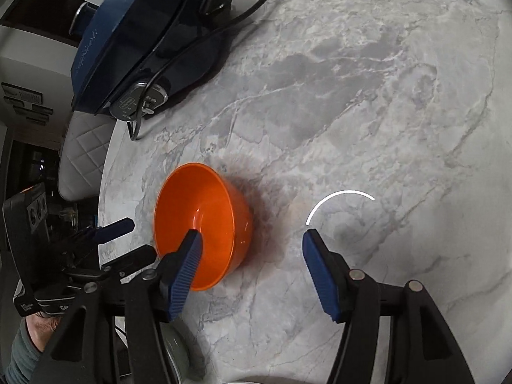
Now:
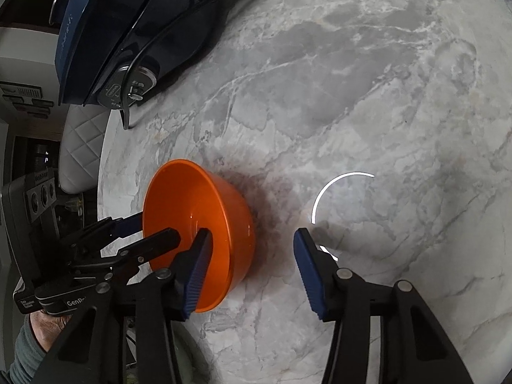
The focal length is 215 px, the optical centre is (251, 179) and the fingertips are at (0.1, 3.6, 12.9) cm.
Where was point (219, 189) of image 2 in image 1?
[227, 189]
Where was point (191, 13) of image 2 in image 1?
[202, 41]
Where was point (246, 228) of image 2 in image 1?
[245, 222]
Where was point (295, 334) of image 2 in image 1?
[286, 314]
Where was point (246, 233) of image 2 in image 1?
[244, 227]
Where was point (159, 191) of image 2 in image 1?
[170, 192]
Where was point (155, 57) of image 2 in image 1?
[168, 76]
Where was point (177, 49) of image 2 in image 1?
[187, 71]
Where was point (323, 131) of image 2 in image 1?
[306, 143]
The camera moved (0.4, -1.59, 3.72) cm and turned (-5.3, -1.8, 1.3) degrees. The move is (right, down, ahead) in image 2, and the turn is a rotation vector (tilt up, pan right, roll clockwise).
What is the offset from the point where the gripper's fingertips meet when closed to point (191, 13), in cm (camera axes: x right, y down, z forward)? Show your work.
In image 1: (202, 41)
Lens distortion: too large to triangulate
Depth ≈ 16.0 cm
Right of the camera ≈ -6.0 cm
Down from the camera ≈ -16.6 cm
From the fingertips = (right, down, depth) - fingertips = (-6.0, -16.6, 16.0) - (0.1, 3.6, 12.9) = (-6.1, -20.2, 3.1) cm
Between the fingers? no
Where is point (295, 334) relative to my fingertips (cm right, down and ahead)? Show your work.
In image 1: (286, 314)
Lens distortion: too large to triangulate
Depth ≈ 13.0 cm
Right of the camera ≈ 3.3 cm
Down from the camera ≈ 11.8 cm
From the fingertips = (right, down, depth) - fingertips = (3.3, 11.8, 13.0) - (0.1, 3.6, 12.9) = (3.2, 8.2, 0.1) cm
Between the fingers? no
